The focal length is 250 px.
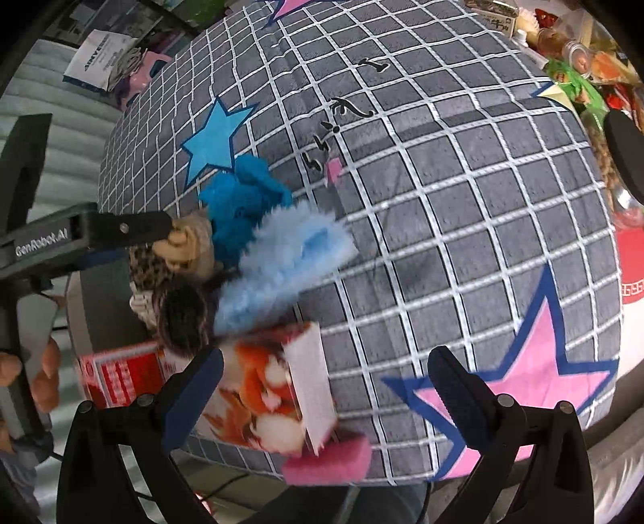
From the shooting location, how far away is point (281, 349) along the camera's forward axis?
0.143 meters

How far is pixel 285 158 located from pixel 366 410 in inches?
9.07

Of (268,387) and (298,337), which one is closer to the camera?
(268,387)

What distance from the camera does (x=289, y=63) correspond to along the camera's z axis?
0.674ft

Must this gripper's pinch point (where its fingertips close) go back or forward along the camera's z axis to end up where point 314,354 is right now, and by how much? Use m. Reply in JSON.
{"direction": "forward", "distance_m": 0.051}

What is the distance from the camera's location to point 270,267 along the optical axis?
0.500ft

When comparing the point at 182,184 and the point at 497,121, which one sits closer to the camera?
the point at 497,121

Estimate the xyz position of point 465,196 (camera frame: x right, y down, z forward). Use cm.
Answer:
(10.5, -5.8, 15.6)

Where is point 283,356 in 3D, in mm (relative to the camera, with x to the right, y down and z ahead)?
(-24, 48, 141)

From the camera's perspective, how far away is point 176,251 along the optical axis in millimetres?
168

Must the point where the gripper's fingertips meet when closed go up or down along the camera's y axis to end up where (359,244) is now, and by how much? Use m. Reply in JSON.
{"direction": "up", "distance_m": 0.060}

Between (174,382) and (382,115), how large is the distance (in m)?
0.225

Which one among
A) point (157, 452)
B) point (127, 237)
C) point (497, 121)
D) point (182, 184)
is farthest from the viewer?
point (182, 184)

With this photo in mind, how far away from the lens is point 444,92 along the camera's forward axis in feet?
0.500

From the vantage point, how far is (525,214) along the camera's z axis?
139 mm

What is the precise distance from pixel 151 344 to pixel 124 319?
0.142 m

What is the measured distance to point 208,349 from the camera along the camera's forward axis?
0.095 meters

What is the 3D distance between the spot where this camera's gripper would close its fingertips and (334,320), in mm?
66

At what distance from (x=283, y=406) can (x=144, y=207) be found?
0.347 metres

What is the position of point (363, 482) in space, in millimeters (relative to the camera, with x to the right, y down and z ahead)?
(37, 198, 175)

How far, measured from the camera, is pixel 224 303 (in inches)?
6.89

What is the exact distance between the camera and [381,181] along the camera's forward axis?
0.177 metres

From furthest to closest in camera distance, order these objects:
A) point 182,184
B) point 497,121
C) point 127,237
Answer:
point 182,184
point 497,121
point 127,237

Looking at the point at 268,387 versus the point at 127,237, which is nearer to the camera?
the point at 127,237

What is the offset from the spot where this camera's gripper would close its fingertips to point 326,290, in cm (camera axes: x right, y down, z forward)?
(0.1, -2.5, 6.7)

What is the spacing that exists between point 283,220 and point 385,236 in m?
0.078

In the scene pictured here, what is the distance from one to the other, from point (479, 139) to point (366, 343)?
18.8cm
